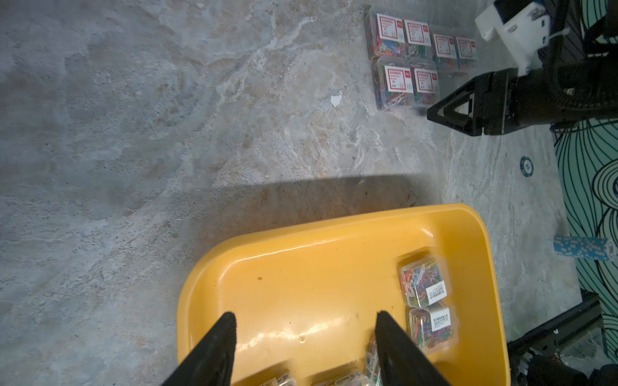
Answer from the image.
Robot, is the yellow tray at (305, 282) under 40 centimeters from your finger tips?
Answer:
yes
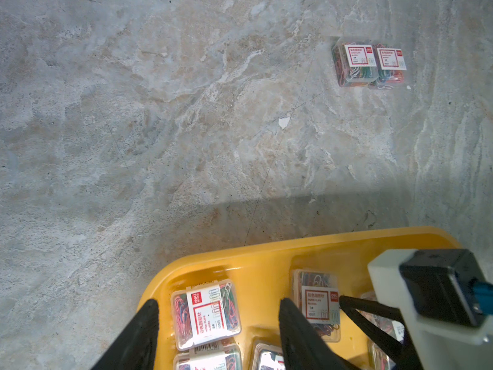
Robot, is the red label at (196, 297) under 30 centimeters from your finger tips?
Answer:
yes
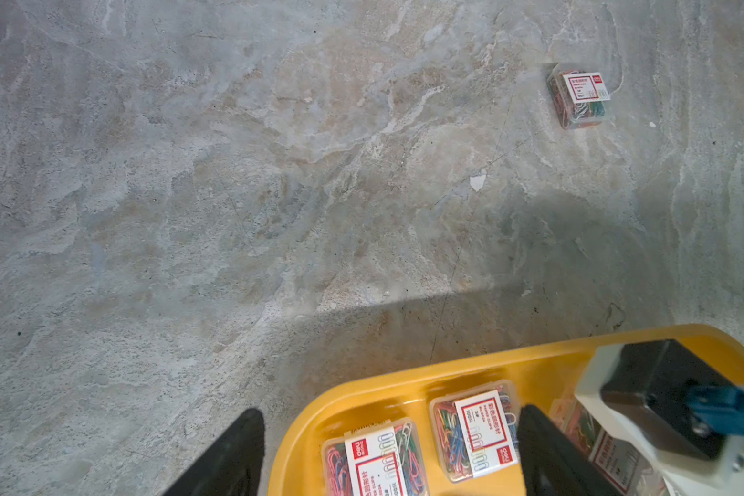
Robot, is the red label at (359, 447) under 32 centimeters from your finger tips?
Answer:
yes
